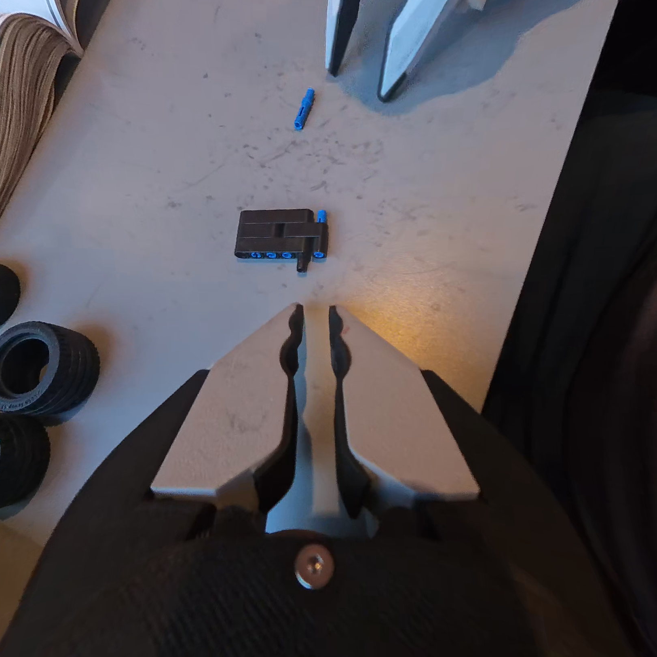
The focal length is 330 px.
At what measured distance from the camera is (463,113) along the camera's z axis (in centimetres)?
17.7

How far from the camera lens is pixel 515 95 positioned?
17.6 centimetres

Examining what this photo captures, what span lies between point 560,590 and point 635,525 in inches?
6.22

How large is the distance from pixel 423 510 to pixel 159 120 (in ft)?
0.821

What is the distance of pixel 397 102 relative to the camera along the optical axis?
18.4 cm

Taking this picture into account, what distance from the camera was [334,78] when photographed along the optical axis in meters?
0.195

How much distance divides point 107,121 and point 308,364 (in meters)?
0.209

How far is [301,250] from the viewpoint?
0.159 m

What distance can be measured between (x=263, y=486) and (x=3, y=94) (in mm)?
276

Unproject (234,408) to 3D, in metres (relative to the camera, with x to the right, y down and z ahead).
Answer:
(-0.024, 0.020, 0.081)

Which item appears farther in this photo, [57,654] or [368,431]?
[368,431]

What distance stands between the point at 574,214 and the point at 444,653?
0.963 ft

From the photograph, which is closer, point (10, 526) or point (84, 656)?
point (84, 656)

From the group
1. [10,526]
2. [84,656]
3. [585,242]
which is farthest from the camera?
[585,242]

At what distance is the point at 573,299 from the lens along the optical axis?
236mm

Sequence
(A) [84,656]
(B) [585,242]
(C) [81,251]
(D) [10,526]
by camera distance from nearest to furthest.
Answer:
(A) [84,656] → (D) [10,526] → (C) [81,251] → (B) [585,242]

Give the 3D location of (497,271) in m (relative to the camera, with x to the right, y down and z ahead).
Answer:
(0.076, -0.025, 0.151)

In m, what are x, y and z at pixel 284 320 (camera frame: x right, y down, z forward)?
(-0.016, -0.003, 0.118)

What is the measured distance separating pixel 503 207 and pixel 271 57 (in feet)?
0.550

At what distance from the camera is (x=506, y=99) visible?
17.6cm

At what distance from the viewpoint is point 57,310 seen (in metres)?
0.175

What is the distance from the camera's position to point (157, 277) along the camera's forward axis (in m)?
0.173

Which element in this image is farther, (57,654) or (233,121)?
(233,121)
